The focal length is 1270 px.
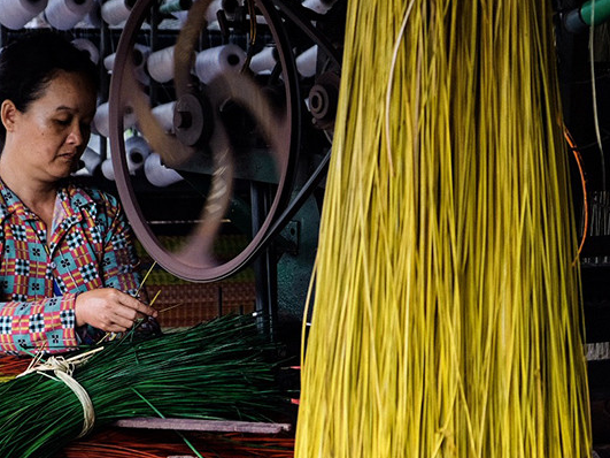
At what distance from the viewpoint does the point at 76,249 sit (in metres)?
2.89

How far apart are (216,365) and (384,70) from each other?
0.84 meters

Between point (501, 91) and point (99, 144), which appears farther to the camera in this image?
point (99, 144)

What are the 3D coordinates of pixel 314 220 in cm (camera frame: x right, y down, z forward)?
(2, -2, 241)

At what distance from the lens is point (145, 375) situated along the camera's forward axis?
2.18 m

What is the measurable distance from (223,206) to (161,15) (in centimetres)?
231

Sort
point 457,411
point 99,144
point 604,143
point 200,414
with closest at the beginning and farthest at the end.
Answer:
point 457,411, point 200,414, point 604,143, point 99,144

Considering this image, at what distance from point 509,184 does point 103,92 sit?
3.56 metres

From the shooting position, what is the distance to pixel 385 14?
156 centimetres

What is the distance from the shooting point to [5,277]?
2.83 metres

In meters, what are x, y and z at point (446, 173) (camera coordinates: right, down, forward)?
(0.17, -0.07, 1.54)

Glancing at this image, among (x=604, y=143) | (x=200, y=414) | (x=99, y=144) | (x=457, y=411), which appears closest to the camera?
(x=457, y=411)

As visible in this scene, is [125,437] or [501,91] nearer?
[501,91]

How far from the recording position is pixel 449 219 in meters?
1.53

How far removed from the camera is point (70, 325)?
2617 millimetres

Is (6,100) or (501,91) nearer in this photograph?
(501,91)

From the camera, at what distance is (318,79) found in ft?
6.70

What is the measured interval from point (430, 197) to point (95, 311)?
1.13m

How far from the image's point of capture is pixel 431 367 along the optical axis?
153 cm

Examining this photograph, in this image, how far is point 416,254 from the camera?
1522mm

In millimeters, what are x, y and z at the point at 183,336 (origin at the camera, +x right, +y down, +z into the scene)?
(-222, 196, 2323)

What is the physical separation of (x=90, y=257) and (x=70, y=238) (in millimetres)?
61

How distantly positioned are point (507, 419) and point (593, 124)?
41.2 inches
